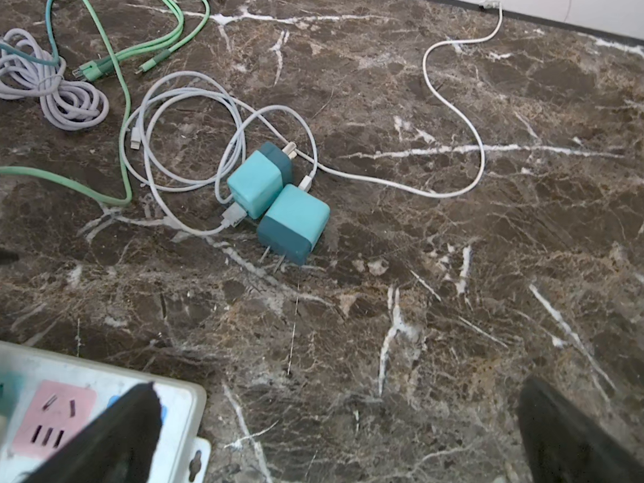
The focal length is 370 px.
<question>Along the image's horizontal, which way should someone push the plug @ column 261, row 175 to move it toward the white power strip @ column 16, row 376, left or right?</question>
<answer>left</answer>
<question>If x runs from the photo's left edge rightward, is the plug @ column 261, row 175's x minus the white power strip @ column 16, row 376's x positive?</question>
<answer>yes</answer>
